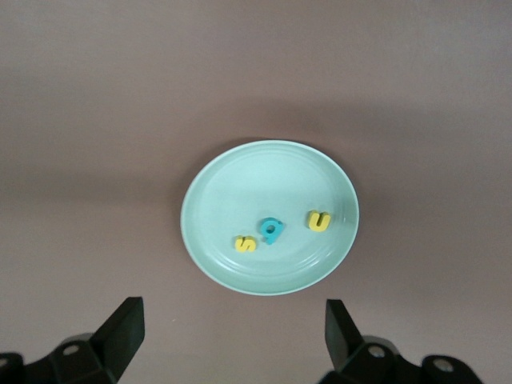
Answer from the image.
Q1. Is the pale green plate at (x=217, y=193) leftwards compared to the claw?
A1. Yes.

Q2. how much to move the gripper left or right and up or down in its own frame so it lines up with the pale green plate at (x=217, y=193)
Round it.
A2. 0.03 m to the left, 0.04 m up.

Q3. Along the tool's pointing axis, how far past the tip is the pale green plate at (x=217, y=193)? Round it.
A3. 0.19 m.

